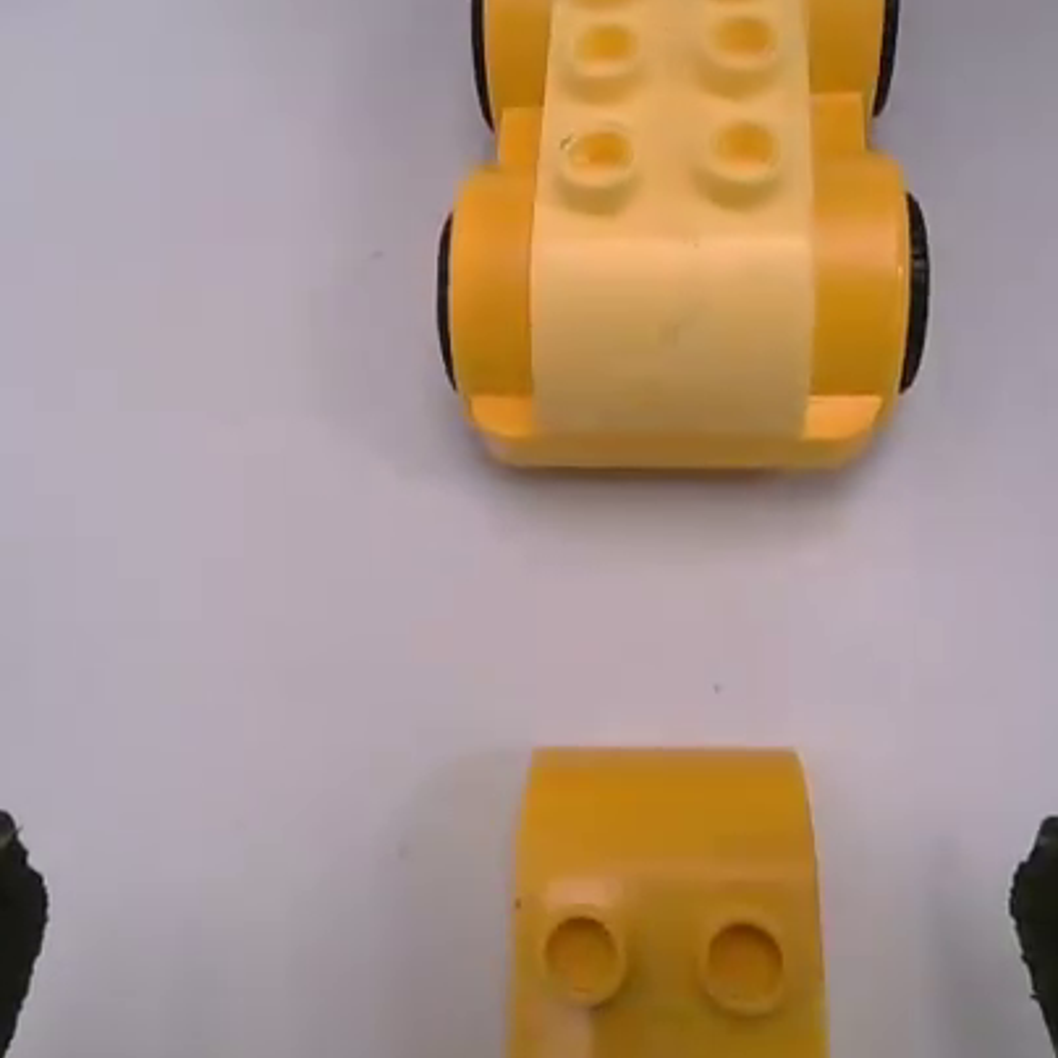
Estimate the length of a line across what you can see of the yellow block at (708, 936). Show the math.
Physical size ~ 3.1 cm
Endpoints: (514, 936), (818, 936)
Size in the image = 818 - 514 = 304 px
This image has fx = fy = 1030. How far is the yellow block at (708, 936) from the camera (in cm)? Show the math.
Depth = focal length * physical size / size in the image = 1030 * 3.1 / 304 = 10.5 cm
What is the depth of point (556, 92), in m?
0.13
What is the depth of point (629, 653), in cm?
13.8
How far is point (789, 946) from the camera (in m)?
0.10
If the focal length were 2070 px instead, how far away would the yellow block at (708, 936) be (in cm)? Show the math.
Depth = focal length * physical size / size in the image = 2070 * 3.1 / 304 = 21.1 cm
